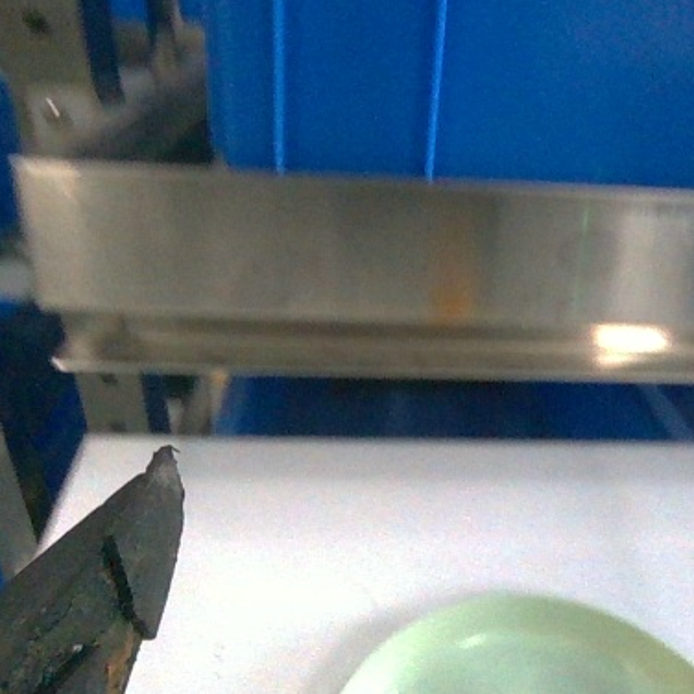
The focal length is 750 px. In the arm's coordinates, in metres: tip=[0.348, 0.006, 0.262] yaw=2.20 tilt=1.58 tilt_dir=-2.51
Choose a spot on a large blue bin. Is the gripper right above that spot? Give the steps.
Large blue bin: pixel (584, 23)
Where the gripper would land: below the picture
Offset right in the picture ≈ 0.063 m
Offset up in the picture ≈ 0.261 m
Picture right, in the arm's axes = (cos(yaw), sin(yaw)) = (cos(2.20), sin(2.20)) = (-0.589, 0.808)
Picture up, in the arm's axes = (-sin(yaw), cos(yaw)) = (-0.808, -0.589)
Move = offset right · picture right + offset up · picture up = 0.063 · (-0.589, 0.808) + 0.261 · (-0.808, -0.589) = (-0.248, -0.103) m
Goal = tip + move = (0.348, 0.006) + (-0.248, -0.103) = (0.100, -0.097) m
Distance to move = √((-0.248)² + (-0.103)²) = 0.269 m
Lined up (within 0.02 m)? 0.269 ≥ 0.02, so no
